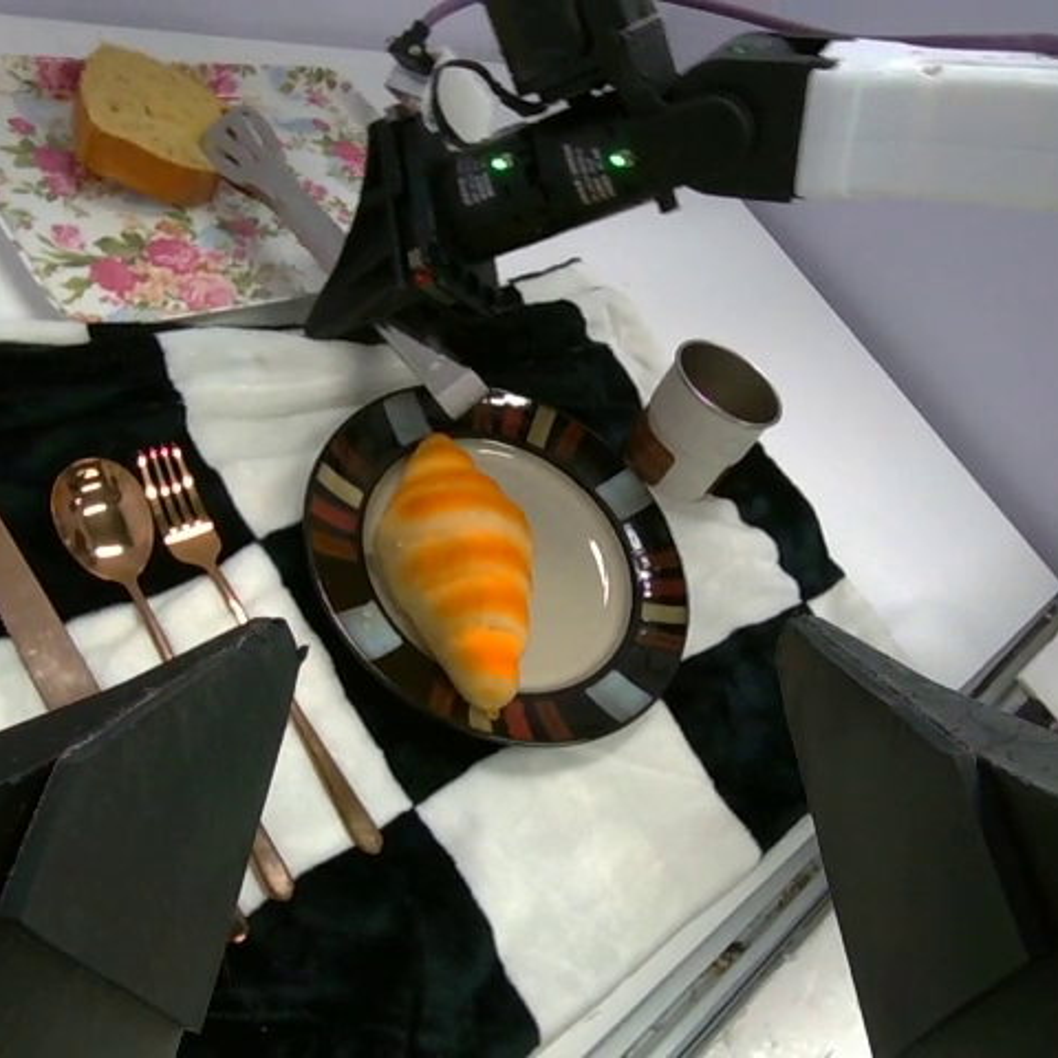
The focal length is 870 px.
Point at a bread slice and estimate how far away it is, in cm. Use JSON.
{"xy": [146, 111], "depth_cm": 51.6}
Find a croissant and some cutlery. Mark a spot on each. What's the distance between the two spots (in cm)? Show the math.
Croissant: pixel (455, 549), depth ≈ 41.2 cm
Cutlery: pixel (190, 538), depth ≈ 40.2 cm
Gap across the image ≈ 12.3 cm
Depth gap = 41.2 − 40.2 = 1.0 cm
Distance = √(gap across the image² + depth gap²) = √(12.3² + 1.0²) = 12.3 cm
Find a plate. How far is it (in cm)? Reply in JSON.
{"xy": [600, 660], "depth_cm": 47.0}
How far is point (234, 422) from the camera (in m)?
0.446
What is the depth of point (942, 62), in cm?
33.9
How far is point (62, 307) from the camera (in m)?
0.445
